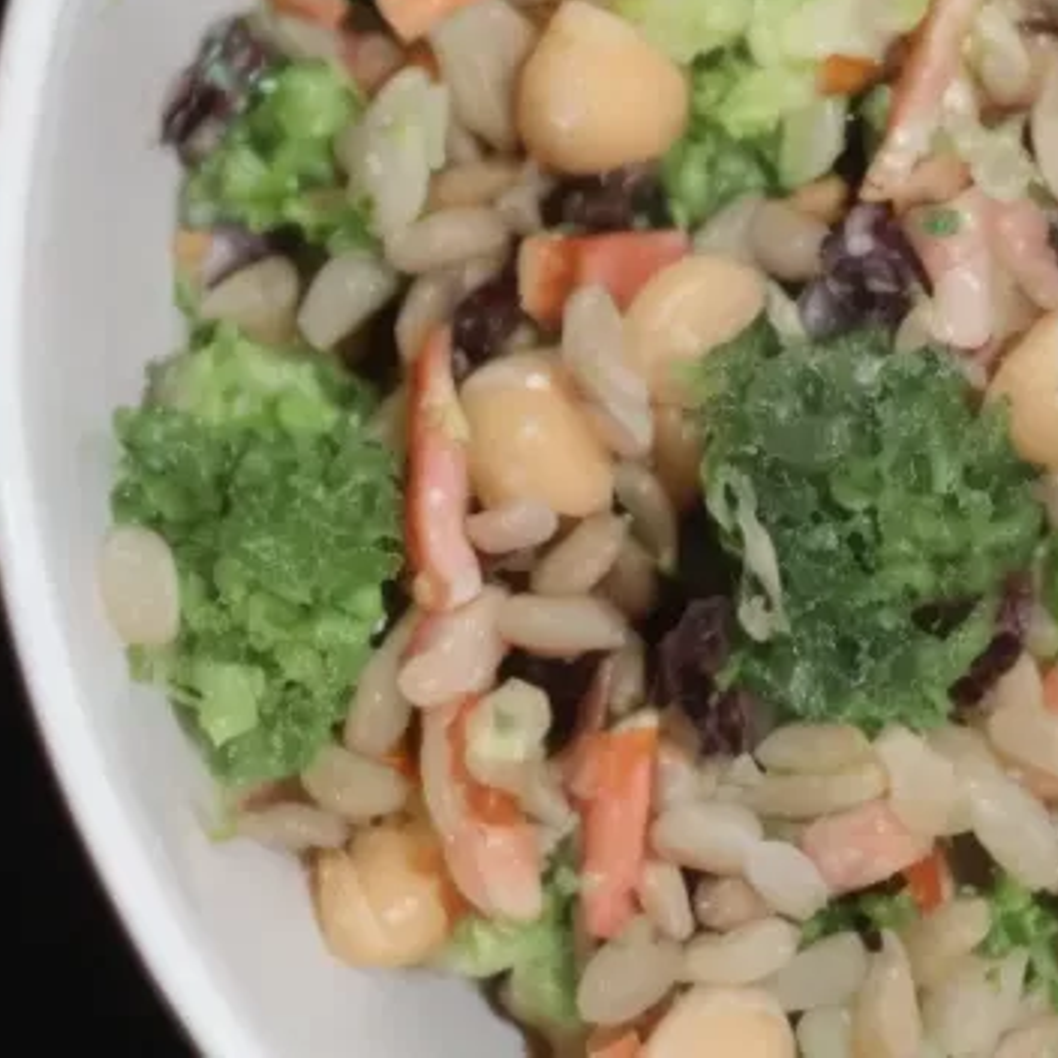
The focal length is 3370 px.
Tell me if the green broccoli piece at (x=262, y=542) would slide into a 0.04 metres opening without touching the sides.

Yes.

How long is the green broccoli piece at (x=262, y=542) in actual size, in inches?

1

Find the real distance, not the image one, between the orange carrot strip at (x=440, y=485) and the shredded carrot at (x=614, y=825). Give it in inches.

1

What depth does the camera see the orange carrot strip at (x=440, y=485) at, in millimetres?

204

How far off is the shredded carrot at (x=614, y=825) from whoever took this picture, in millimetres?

207

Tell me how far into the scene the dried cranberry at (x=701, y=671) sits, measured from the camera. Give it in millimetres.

207

